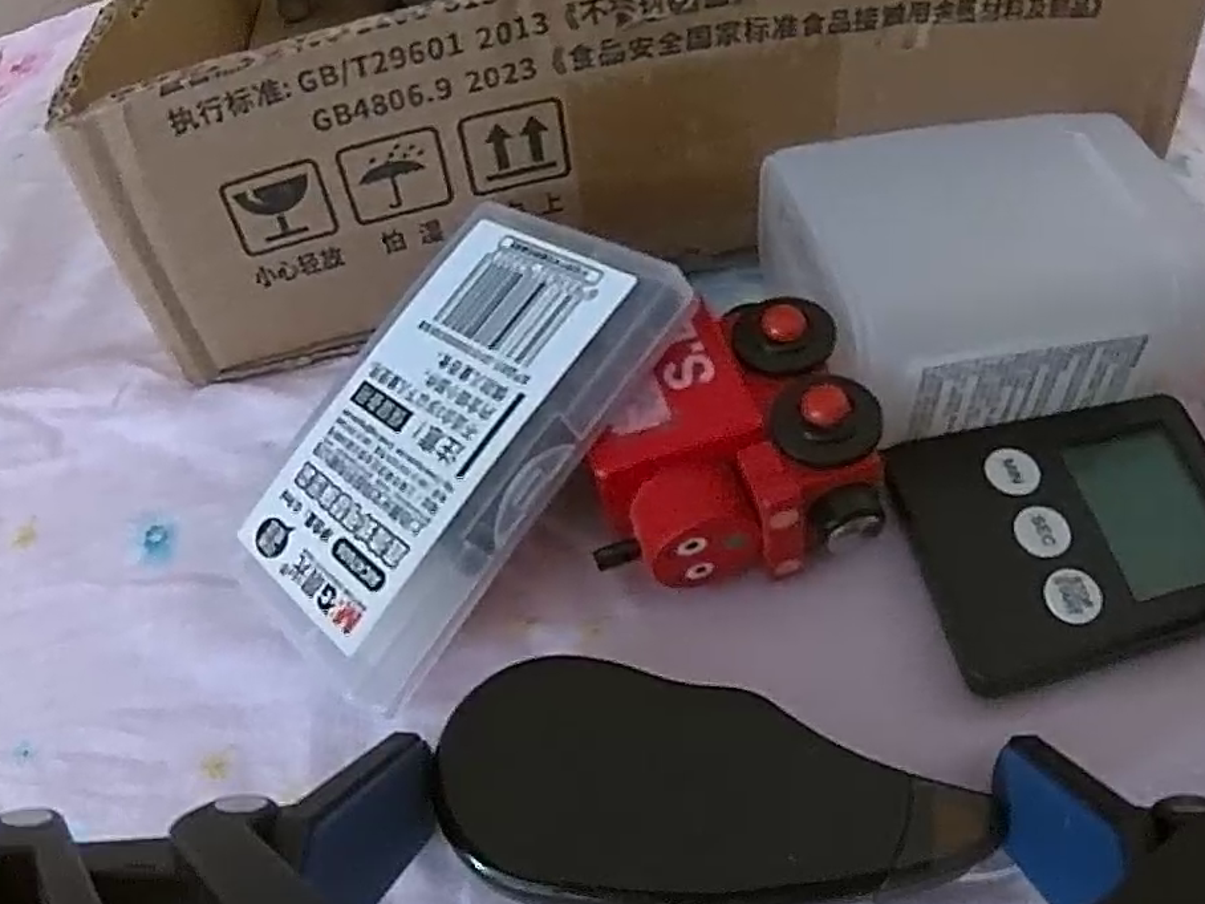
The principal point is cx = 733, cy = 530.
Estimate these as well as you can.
Give three numbers, x, y, z, in cm: the position of the red toy train car relative to the camera, with axes x right, y down, z forward.

[0.4, -0.9, 16.3]

where is the black digital timer relative to the camera? answer as x, y, z in cm, using x right, y down, z forward.

[6.9, 0.4, 17.2]

